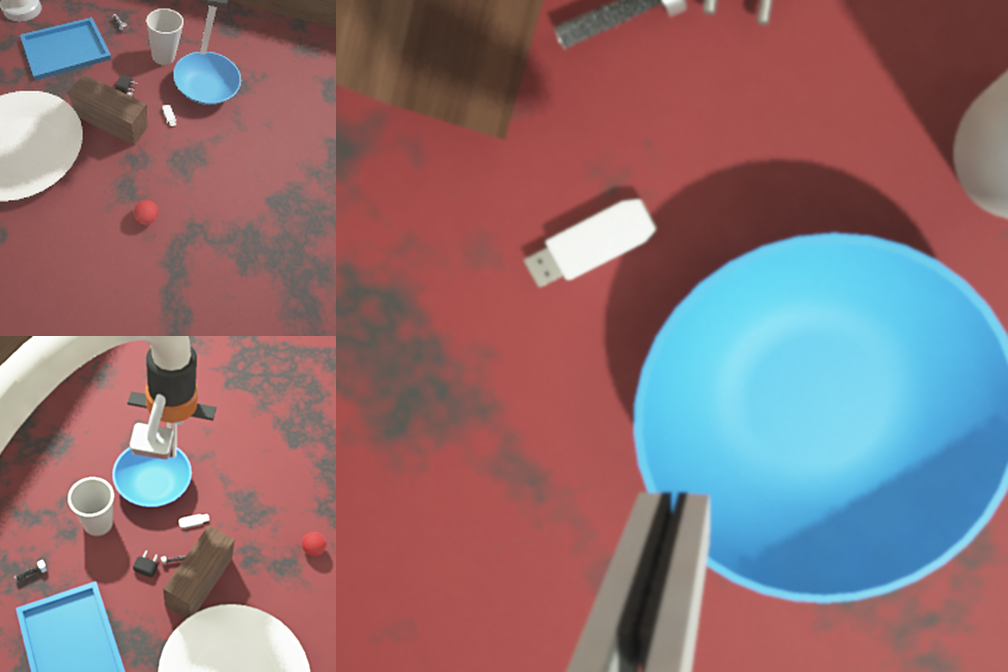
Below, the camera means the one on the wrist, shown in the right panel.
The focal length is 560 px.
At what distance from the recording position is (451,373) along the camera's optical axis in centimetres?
24.7

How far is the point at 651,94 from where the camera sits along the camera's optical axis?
0.213 m

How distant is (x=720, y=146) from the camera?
21.4cm

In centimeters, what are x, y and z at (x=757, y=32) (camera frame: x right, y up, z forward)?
(3.3, 11.2, 20.3)

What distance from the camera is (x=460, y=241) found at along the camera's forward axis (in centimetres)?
23.5

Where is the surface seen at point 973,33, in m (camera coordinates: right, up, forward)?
(0.111, 0.111, 0.193)

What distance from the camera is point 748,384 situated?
0.228 m

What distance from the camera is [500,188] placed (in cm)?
22.8

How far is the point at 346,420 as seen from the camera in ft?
0.846

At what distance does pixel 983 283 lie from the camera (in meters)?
0.211

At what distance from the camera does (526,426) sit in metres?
0.249
